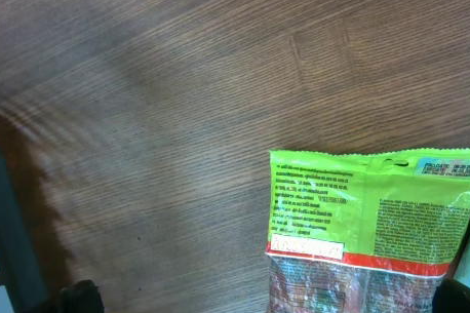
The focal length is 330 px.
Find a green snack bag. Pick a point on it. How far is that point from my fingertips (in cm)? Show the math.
Where the fingertips would meet: pixel (266, 298), depth ≈ 9.5 cm
Green snack bag: pixel (373, 210), depth ≈ 22.0 cm
Forward = object depth - fingertip depth = 22.0 - 9.5 = 12.5 cm
Right of the fingertips ≈ 6.9 cm
Down from the fingertips ≈ -1.4 cm
Total distance = sqrt(forward^2 + right^2 + down^2) = sqrt(12.5^2 + 6.9^2 + (-1.4)^2) = 14.3 cm
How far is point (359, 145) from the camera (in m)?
0.244
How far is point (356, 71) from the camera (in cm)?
23.8
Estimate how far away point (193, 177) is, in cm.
26.4
